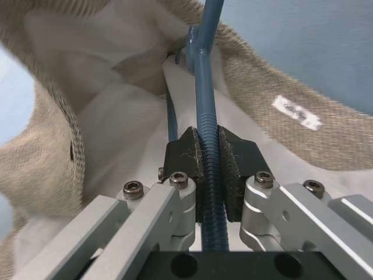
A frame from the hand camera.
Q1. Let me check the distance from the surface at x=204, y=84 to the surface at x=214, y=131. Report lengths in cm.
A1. 4

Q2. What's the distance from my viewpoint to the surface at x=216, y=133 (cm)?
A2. 13

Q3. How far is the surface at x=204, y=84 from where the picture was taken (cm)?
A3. 15

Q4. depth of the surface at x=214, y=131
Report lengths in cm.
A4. 13

